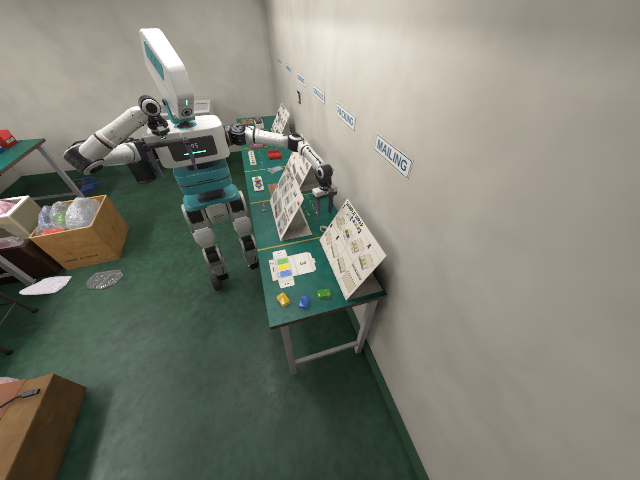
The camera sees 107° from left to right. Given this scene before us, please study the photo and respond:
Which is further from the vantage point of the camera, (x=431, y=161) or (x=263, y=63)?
(x=263, y=63)

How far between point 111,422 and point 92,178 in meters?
3.24

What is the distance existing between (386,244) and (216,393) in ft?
4.57

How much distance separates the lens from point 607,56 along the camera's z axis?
331 mm

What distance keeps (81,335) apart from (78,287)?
529 millimetres

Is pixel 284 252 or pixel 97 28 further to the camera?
pixel 97 28

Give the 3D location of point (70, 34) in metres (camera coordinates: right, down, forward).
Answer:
(-2.564, -2.112, 2.425)

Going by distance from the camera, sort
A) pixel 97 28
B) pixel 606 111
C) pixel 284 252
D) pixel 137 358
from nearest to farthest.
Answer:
pixel 606 111 < pixel 284 252 < pixel 137 358 < pixel 97 28

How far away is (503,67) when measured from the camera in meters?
0.46

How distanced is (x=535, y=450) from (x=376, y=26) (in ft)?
4.26

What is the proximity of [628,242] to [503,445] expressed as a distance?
0.64 meters

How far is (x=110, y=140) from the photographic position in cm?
83.2

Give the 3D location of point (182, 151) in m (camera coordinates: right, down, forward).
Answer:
(-0.658, -0.424, 1.129)

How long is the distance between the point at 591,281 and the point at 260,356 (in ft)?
5.50

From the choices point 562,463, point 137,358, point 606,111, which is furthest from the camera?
point 137,358

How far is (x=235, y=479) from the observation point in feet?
3.94

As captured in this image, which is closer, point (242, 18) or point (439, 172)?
point (439, 172)

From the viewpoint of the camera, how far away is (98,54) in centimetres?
257.4

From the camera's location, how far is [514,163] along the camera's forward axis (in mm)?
476

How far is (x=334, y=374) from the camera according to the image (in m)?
1.55

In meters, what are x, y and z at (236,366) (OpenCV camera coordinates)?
(-0.560, 0.849, 1.584)

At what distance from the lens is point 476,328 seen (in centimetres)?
65.5

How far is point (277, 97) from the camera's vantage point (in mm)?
3093
